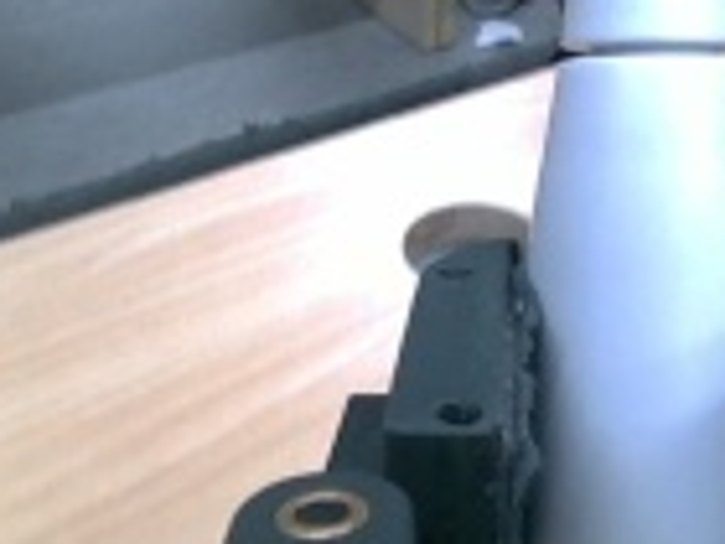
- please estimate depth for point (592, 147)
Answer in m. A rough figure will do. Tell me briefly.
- The z-distance from the camera to point (592, 147) is 0.09 m.
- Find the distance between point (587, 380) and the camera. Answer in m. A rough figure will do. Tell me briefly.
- The estimated depth of point (587, 380) from the camera is 0.09 m.
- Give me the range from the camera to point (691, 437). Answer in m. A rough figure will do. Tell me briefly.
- Along the camera's viewing axis, point (691, 437) is 0.09 m out.
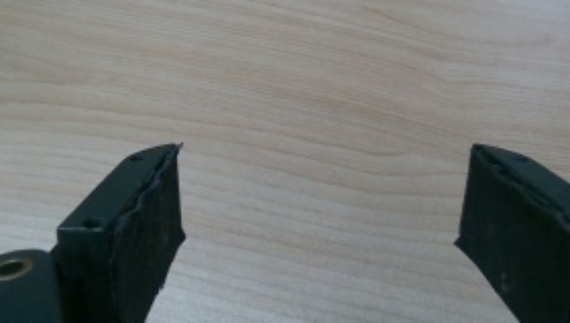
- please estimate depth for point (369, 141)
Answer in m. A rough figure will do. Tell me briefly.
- The z-distance from the camera to point (369, 141) is 0.19 m.
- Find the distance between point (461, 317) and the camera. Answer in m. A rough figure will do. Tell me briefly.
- The estimated depth of point (461, 317) from the camera is 0.15 m.
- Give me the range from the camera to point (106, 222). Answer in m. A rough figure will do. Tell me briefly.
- Along the camera's viewing axis, point (106, 222) is 0.07 m out.
